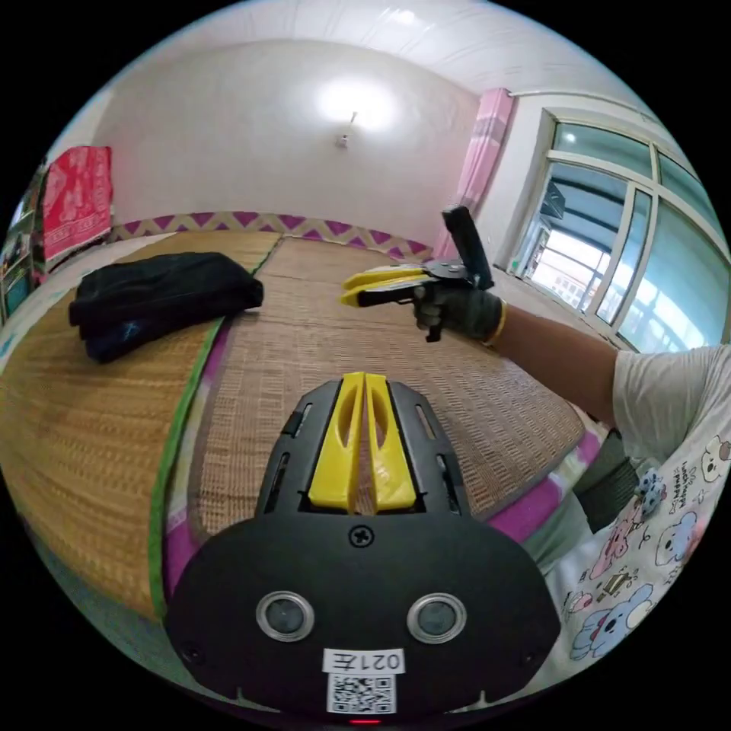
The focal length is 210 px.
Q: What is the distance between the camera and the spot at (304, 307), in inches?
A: 21 in
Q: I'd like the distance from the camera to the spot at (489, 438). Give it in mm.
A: 351 mm
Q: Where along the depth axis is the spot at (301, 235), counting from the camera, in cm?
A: 162 cm
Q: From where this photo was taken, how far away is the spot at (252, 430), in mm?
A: 245 mm
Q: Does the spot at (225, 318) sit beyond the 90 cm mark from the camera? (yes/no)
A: No
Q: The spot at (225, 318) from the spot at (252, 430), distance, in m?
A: 0.30 m
